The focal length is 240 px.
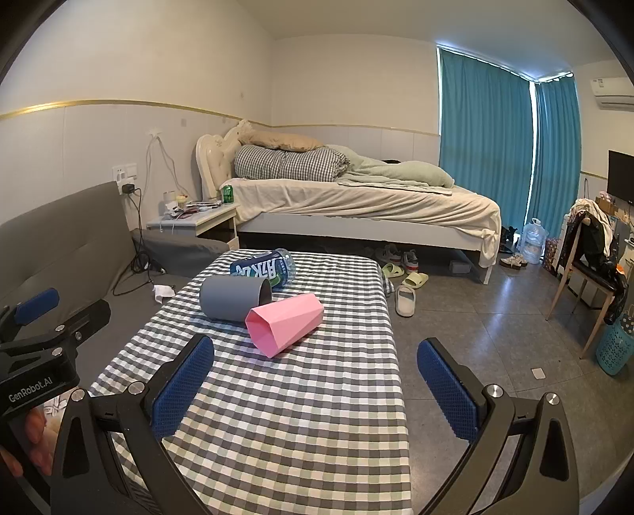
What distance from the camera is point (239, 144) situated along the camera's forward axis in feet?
6.079

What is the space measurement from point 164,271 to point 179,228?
29.4 cm

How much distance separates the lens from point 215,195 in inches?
63.56

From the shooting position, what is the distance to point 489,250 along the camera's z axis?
135.1 cm

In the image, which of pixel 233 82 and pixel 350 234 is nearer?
pixel 350 234

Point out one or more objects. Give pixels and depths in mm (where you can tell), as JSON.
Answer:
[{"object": "blue-labelled bottle", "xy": [264, 271]}, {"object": "checked bench", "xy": [301, 416], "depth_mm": 221}, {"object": "pink cup", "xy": [284, 325], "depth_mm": 290}, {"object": "grey cup", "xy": [234, 297], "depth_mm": 334}]

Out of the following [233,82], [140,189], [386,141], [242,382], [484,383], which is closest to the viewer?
[242,382]

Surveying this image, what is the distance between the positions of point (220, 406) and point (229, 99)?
230.8 centimetres

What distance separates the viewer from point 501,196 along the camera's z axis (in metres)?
2.506

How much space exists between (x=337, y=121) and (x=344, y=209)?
1.724 metres

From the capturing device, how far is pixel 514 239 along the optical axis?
97.41 inches

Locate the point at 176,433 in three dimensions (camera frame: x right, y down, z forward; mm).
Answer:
(-146, 174, 178)

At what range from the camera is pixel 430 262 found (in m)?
1.775

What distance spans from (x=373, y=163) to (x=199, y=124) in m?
1.477

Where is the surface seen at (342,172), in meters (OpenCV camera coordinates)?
(0.198, -0.728, 1.807)

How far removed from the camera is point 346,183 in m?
1.562

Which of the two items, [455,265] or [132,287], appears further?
[455,265]

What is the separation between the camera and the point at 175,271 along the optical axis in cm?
93.3
